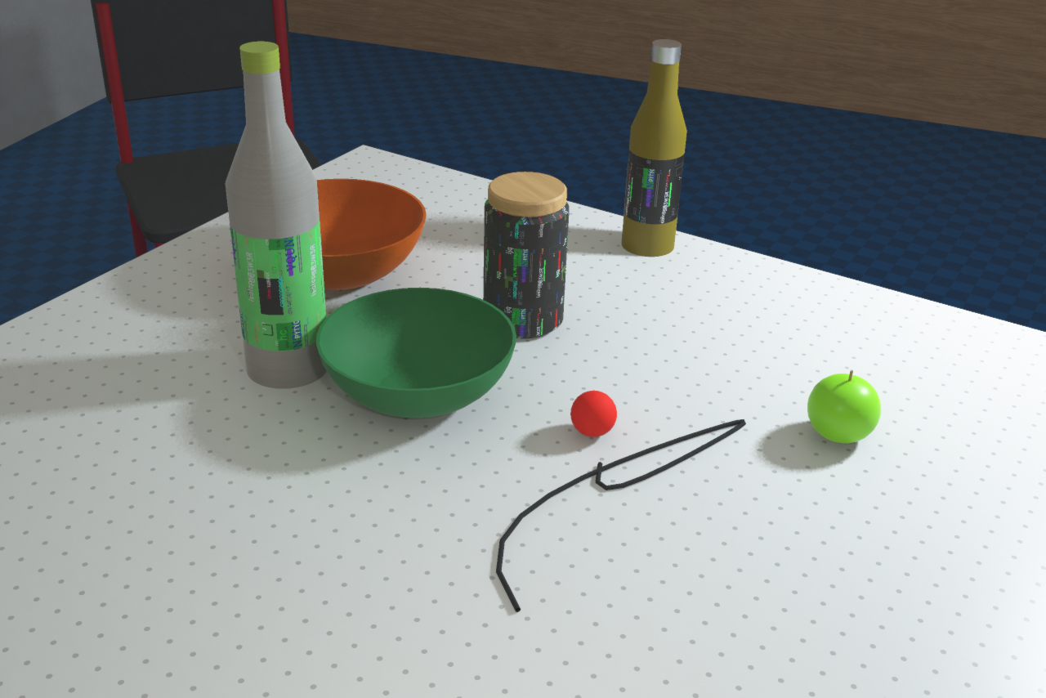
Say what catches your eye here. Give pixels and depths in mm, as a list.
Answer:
- bowl (416, 350): 1096 mm

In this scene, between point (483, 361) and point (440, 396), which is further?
point (483, 361)

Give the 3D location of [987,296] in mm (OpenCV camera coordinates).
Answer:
(1280, -145, 3211)

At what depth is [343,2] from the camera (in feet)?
16.17

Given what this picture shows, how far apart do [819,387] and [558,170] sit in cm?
294.7

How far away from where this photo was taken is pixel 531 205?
3.484 ft

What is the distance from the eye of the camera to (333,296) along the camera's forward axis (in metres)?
1.20

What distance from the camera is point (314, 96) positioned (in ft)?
14.44

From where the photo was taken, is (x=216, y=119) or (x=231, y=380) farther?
(x=216, y=119)

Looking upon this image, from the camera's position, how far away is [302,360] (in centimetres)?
104.4

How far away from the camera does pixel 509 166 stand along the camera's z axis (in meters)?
3.89

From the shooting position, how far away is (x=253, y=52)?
0.91 m

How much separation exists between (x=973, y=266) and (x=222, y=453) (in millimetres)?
2873

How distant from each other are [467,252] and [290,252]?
0.34m

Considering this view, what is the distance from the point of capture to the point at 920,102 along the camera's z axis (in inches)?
170.98

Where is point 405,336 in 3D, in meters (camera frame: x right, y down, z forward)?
(-0.110, -0.012, 1.098)

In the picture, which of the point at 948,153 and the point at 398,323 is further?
the point at 948,153

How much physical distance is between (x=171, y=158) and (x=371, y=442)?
1910 mm
